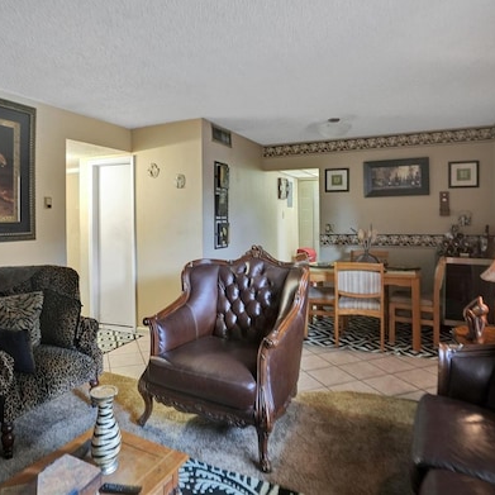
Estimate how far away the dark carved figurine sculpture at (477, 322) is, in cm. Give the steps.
Endpoints: (480, 295), (474, 342)
True span ≈ 26.7 cm
Span in the image = √((480 − 474)² + (342 − 295)²) = 47 px
Focal length ≈ 380 px
Depth = focal length × true span ÷ span in the image = 380 × 26.7 ÷ 47 = 215.9 cm
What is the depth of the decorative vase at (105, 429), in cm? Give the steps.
Endpoints: (104, 384), (106, 475)
True span ≈ 34.5 cm
Span in the image = √((106 − 104)² + (475 − 384)²) = 91 px
Depth = focal length × true span ÷ span in the image = 380 × 34.5 ÷ 91 = 144.1 cm
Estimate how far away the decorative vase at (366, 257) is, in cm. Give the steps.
Endpoints: (354, 258), (379, 259)
True span ≈ 28.5 cm
Span in the image = √((379 − 354)² + (259 − 258)²) = 25 px
Depth = focal length × true span ÷ span in the image = 380 × 28.5 ÷ 25 = 433.2 cm
